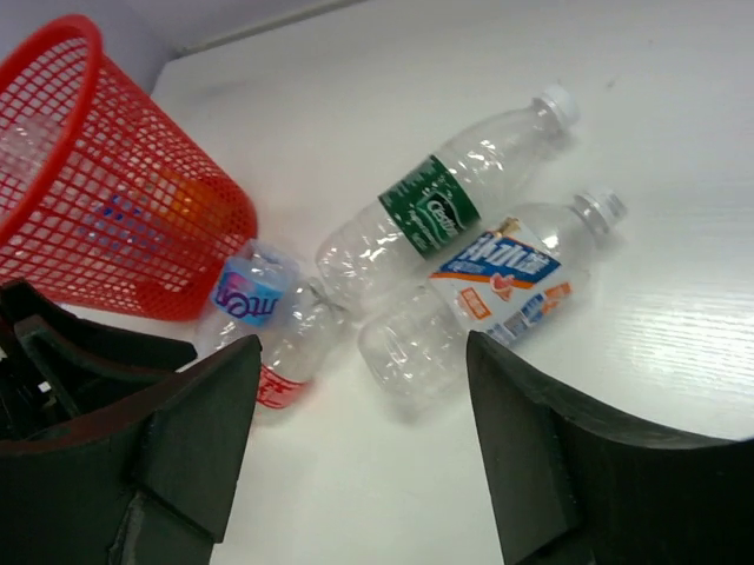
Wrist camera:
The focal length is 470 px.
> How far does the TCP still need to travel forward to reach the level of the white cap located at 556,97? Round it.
0.24 metres
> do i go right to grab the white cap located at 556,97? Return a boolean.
true
